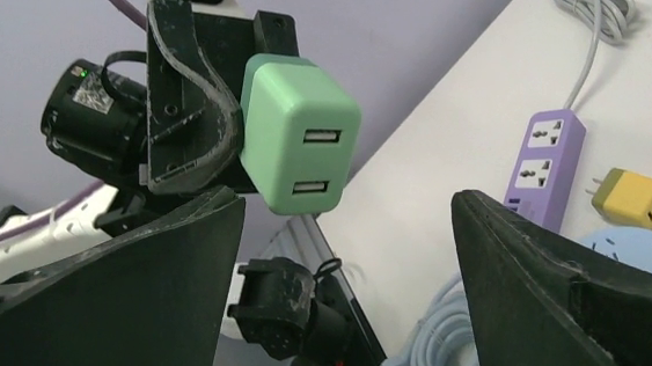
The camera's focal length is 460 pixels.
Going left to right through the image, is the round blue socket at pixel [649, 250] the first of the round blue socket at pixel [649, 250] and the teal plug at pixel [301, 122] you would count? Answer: No
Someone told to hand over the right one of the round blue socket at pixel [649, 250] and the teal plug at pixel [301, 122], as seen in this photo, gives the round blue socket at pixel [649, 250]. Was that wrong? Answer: No
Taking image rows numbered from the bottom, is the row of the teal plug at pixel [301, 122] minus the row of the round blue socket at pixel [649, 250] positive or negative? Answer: Positive
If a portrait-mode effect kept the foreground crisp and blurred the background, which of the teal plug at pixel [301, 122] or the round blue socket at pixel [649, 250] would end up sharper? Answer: The teal plug
